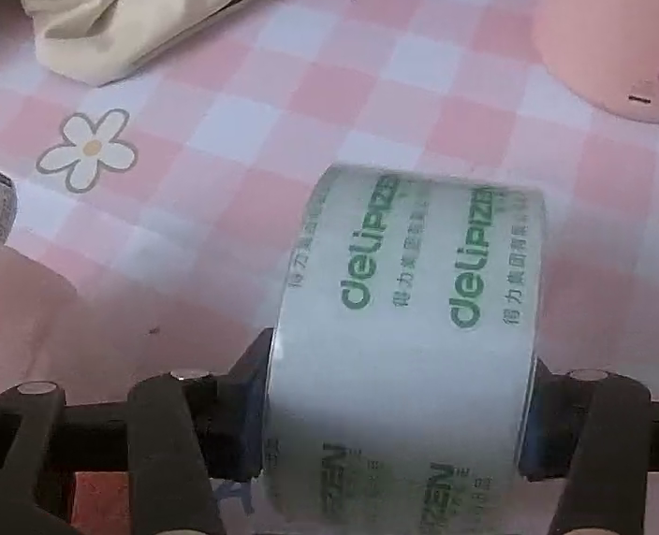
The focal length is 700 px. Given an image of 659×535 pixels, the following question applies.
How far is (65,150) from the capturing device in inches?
9.70

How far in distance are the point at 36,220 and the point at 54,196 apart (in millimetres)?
11

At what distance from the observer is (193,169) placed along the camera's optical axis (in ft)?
0.775

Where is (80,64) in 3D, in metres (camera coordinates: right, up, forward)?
(-0.099, 0.077, 0.254)

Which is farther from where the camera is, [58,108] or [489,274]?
[58,108]

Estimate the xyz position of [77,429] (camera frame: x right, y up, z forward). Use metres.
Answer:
(-0.035, -0.023, 0.091)

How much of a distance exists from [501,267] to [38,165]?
195mm

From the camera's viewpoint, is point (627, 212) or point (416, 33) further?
point (416, 33)

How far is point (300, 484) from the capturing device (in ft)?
0.370

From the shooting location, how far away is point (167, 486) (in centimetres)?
7.2

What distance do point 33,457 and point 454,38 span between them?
8.92 inches

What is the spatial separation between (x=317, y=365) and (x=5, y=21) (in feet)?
0.864

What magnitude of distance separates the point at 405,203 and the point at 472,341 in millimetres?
28

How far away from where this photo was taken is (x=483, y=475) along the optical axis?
10.5 cm

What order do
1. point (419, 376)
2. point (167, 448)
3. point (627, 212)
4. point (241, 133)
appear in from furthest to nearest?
point (241, 133) > point (627, 212) > point (419, 376) > point (167, 448)

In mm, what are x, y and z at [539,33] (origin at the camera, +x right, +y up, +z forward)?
(78, 86, 240)

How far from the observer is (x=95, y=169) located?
0.788 feet

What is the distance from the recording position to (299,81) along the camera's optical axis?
0.251 metres

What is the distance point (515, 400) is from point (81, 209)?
0.177 metres

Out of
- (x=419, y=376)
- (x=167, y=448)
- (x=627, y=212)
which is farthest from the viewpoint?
(x=627, y=212)

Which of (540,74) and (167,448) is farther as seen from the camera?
(540,74)

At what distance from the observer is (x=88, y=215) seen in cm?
23.1

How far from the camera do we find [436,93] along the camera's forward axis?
24.3 cm
